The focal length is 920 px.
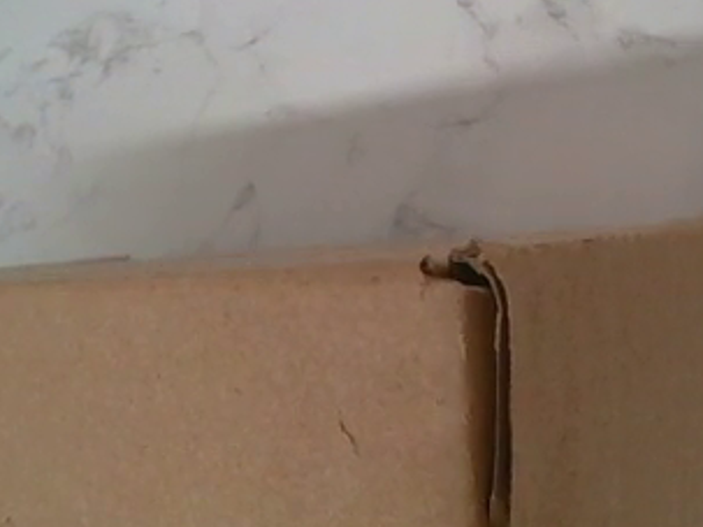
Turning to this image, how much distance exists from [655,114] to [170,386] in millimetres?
185

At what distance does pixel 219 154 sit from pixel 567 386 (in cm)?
30.7

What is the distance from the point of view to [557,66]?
291mm

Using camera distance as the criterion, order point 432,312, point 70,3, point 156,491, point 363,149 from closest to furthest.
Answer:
point 432,312, point 156,491, point 363,149, point 70,3

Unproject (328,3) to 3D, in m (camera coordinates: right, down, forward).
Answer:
(-0.008, -0.104, 0.374)

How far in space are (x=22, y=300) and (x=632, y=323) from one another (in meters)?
0.097

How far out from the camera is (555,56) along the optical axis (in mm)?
292

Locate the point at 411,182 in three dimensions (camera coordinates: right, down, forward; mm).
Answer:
(22, -28, 320)

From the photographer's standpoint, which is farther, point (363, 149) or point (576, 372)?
point (363, 149)

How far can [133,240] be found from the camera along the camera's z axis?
420 millimetres

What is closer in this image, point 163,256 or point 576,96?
point 576,96

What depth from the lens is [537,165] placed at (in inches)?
11.26

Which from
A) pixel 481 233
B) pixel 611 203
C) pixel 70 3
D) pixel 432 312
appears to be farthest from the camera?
pixel 70 3

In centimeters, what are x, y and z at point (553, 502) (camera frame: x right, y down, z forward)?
(2.4, 2.8, 10.5)

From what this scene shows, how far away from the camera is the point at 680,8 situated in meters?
0.266

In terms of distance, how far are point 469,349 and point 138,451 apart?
0.213 ft

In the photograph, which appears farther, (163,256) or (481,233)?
(163,256)

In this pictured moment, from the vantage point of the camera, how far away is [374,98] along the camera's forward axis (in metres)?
0.343

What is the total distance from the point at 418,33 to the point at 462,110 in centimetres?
4.1

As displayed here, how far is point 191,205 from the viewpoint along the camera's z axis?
0.399m

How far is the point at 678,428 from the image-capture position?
13.2 centimetres

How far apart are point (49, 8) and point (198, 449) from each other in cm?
45.4

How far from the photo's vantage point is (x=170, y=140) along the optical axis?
42.1 centimetres
